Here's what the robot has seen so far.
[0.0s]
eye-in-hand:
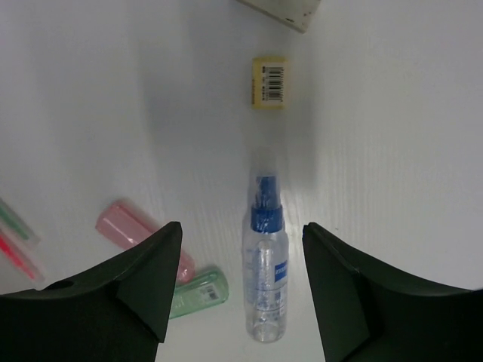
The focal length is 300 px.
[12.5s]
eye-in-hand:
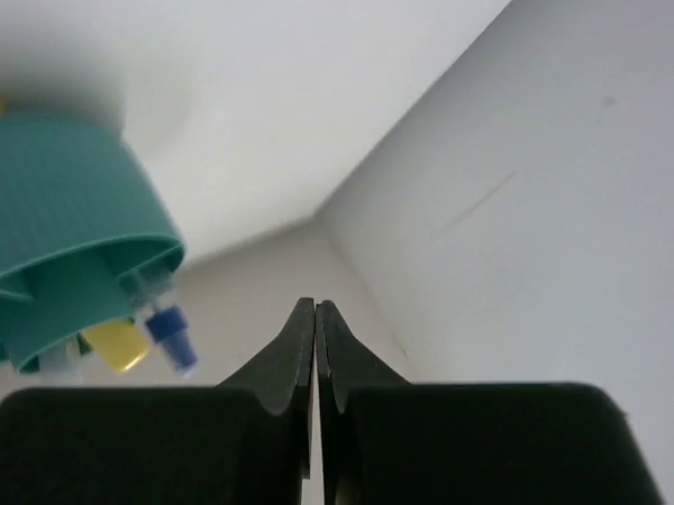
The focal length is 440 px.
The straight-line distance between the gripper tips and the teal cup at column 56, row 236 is 124 millimetres.
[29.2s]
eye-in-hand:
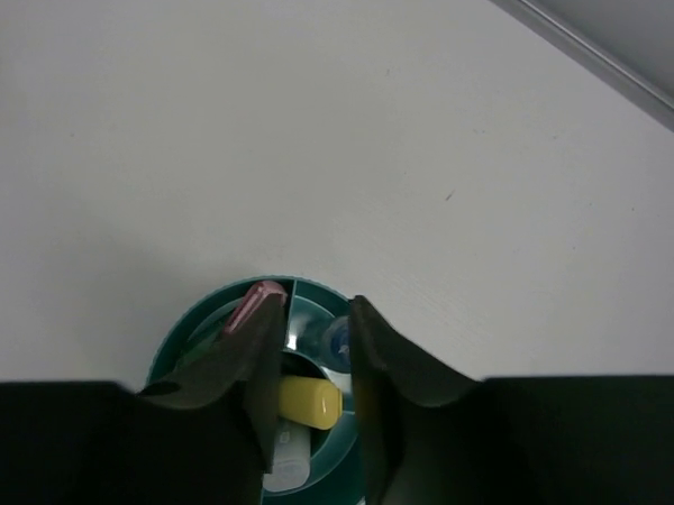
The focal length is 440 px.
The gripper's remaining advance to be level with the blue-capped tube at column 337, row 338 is 33 millimetres.
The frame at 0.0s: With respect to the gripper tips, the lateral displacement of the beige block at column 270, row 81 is 19 millimetres to the right.
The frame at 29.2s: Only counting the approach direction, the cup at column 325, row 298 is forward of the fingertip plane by 71 millimetres.
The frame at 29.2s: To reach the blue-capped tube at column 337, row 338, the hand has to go right.
